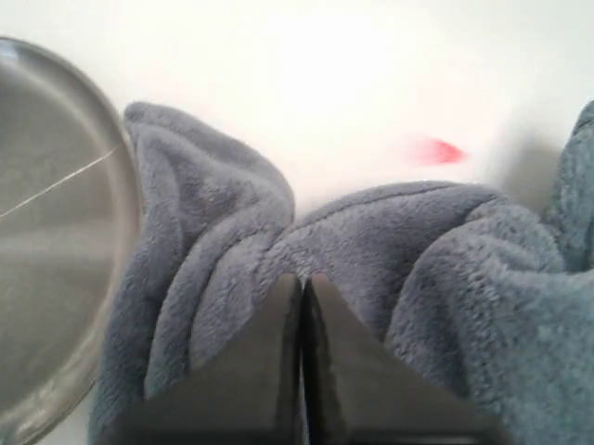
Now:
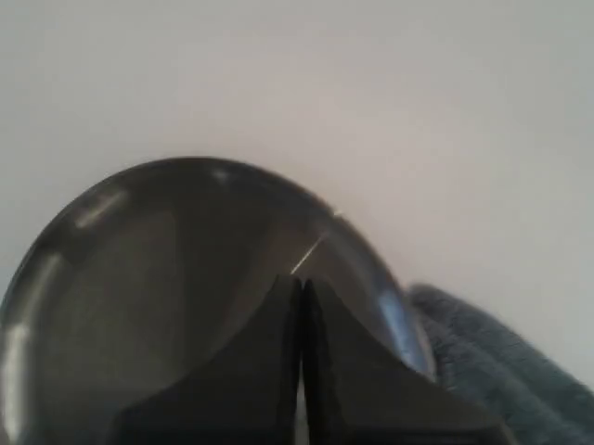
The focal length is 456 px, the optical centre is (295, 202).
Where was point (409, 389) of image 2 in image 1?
on the gripper
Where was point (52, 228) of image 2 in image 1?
out of view
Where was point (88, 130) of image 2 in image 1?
out of view
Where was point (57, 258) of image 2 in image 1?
out of view
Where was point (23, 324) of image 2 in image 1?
out of view
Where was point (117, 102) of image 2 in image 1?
out of view
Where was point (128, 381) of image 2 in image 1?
out of view
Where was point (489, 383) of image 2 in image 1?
[166, 153]
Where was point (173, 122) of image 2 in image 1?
out of view
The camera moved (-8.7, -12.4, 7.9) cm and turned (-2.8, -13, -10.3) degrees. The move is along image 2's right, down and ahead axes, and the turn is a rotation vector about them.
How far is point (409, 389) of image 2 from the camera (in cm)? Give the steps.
Same point in image 1: it moves with the camera, so can't triangulate
Depth ≈ 6.5 cm
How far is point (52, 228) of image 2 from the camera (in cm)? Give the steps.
Same point in image 1: out of view, so can't triangulate
Depth ≈ 28.5 cm
